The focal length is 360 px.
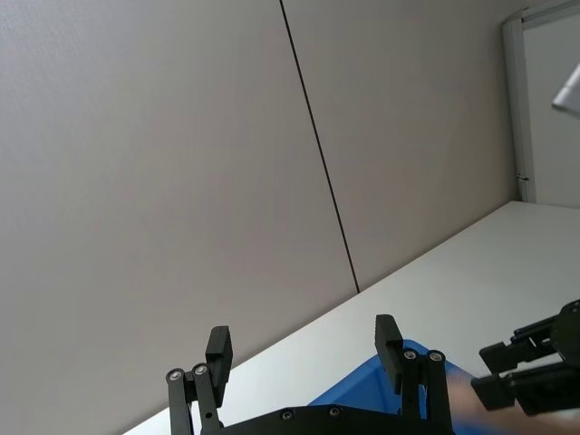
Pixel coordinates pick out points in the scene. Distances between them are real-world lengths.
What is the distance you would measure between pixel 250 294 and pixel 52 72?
37.1 cm

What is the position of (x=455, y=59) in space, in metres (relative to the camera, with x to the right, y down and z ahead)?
(0.296, -0.277, 0.640)

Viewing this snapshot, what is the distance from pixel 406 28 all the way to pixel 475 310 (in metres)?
0.45

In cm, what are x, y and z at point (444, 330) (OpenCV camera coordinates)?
(20.4, 15.7, 47.4)

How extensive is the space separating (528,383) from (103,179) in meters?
0.44

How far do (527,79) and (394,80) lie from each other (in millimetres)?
279

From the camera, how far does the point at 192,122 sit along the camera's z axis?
458 mm

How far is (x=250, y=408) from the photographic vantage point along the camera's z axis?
0.44 meters

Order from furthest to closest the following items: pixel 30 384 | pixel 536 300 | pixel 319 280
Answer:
1. pixel 319 280
2. pixel 536 300
3. pixel 30 384

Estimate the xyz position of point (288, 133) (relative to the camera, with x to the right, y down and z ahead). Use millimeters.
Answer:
(-4, -114, 520)

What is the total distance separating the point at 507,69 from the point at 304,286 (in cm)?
57.8

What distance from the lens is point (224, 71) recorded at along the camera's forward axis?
46.6 cm

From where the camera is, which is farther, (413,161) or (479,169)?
(479,169)

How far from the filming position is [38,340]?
41.7 cm

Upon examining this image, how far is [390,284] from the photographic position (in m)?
0.61

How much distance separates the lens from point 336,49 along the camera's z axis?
53.3 centimetres

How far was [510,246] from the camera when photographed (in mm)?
611

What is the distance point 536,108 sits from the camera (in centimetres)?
66.2

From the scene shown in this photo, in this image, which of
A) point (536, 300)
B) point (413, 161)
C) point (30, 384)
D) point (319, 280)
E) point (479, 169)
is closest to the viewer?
point (30, 384)

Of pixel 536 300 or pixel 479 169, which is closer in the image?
pixel 536 300

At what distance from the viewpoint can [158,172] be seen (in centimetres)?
44.9

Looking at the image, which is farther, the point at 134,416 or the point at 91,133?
the point at 134,416

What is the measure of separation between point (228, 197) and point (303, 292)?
7.80 inches
